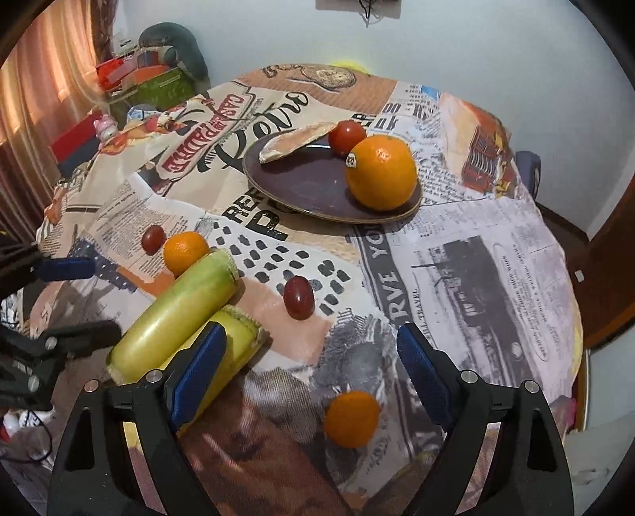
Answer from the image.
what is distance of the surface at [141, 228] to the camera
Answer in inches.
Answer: 8.3 in
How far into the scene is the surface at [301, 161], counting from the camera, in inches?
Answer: 10.7 in
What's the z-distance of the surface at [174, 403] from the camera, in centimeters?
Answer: 6.0 cm
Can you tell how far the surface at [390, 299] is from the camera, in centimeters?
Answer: 17.3 cm
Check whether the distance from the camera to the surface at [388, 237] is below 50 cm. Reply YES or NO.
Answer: YES
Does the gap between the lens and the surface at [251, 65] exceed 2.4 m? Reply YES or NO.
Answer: NO
